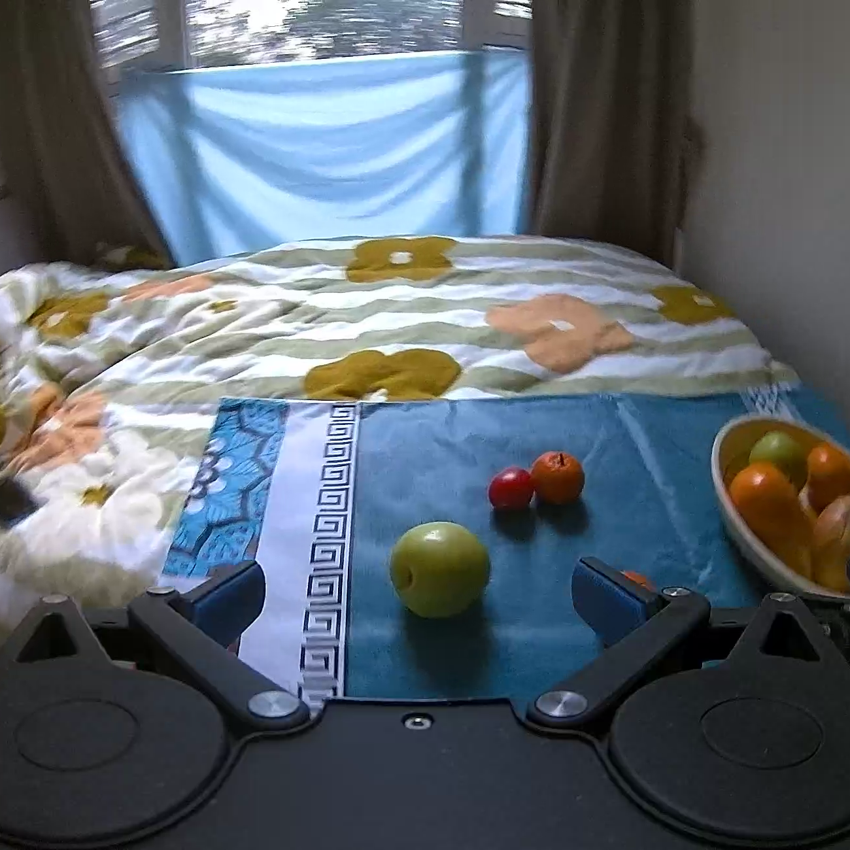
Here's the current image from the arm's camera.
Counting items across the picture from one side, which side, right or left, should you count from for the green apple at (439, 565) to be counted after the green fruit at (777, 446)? right
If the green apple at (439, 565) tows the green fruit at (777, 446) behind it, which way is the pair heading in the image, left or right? left
